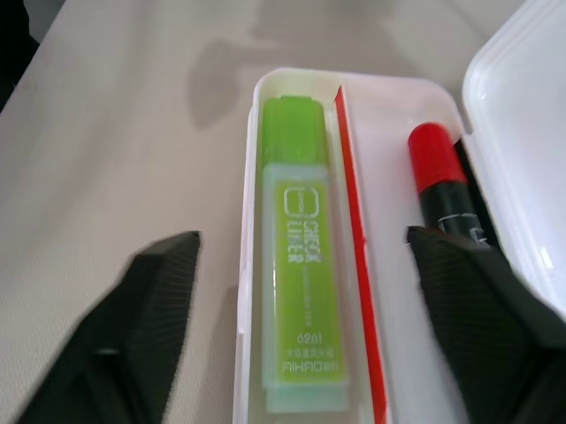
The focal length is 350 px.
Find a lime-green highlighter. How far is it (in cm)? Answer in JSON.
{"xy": [305, 375], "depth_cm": 8.9}
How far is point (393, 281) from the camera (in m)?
0.12
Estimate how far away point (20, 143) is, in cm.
14.1
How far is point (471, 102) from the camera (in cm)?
13.7
